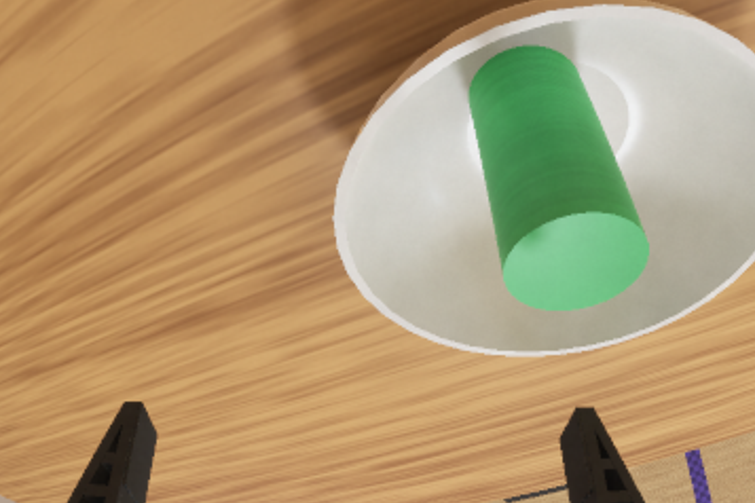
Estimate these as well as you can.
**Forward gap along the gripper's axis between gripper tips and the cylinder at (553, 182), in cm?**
4.2

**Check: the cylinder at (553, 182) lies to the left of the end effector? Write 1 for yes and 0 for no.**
0

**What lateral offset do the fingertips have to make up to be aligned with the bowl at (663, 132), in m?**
0.098 to the right

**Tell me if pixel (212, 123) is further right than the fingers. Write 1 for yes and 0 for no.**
0

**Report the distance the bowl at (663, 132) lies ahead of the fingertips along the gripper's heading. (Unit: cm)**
10.0

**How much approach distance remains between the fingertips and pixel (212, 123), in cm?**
10.5

